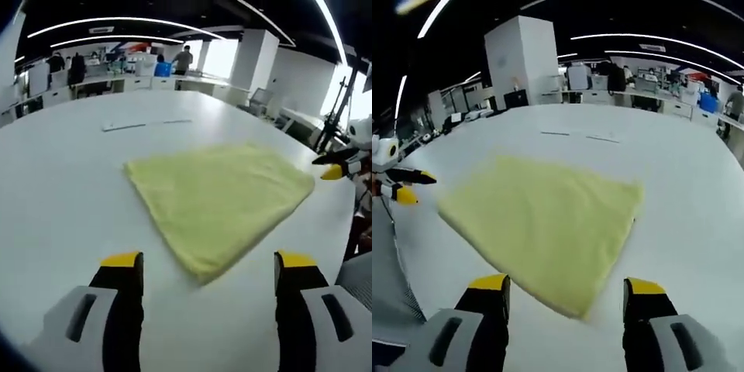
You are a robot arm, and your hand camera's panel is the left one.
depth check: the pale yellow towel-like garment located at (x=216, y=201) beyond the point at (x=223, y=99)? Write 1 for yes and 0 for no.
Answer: 0
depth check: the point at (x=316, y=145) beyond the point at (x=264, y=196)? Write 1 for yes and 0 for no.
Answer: 1
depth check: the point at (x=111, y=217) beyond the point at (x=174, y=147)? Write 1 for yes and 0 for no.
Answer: 0
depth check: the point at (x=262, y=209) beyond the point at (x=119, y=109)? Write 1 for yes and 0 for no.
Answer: 0
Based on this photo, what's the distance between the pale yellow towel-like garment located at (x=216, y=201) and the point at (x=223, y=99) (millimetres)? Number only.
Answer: 3269
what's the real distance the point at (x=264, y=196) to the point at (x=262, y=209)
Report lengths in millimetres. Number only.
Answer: 36
